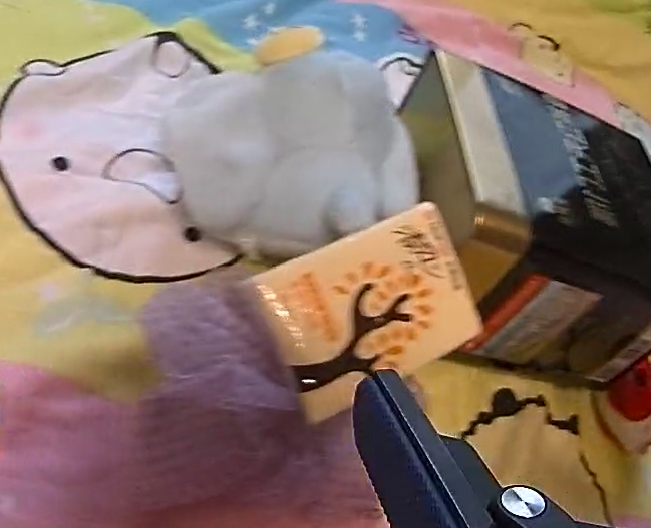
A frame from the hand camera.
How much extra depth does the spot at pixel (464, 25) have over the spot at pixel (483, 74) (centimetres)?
22.6 cm

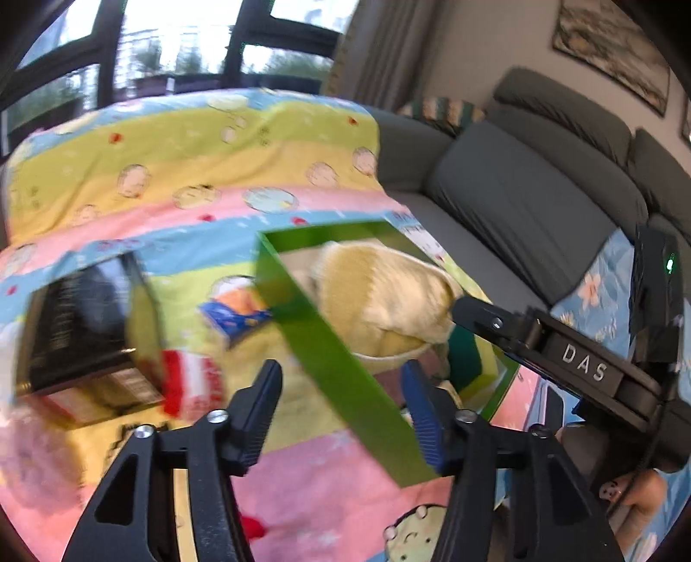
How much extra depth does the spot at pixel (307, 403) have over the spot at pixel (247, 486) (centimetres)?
6.8 cm

